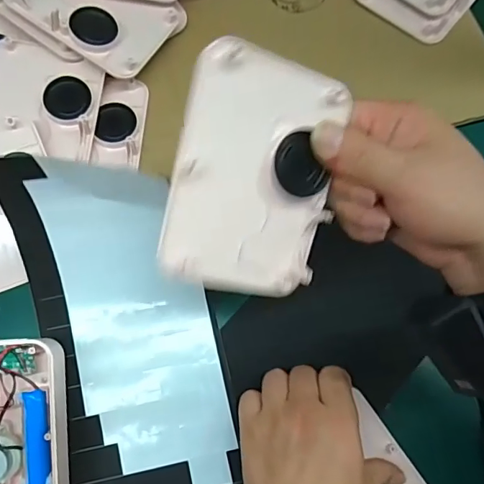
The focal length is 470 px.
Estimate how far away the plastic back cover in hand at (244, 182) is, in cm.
27.1
